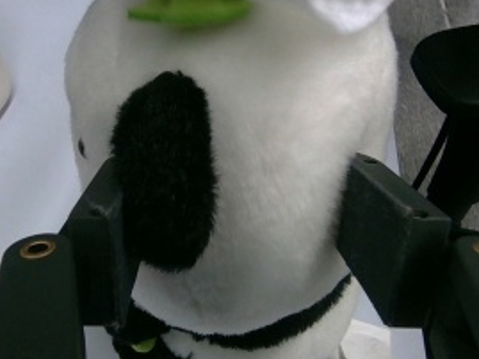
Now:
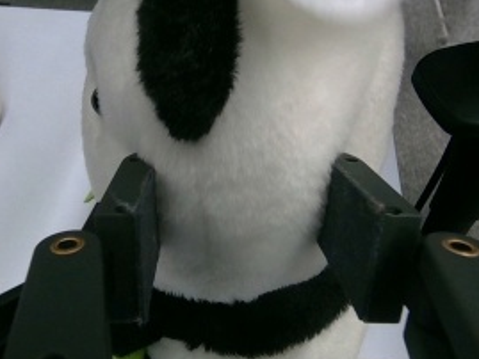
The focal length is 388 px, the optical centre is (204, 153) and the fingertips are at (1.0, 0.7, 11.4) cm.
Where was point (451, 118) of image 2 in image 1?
[448, 98]
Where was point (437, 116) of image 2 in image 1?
[434, 96]
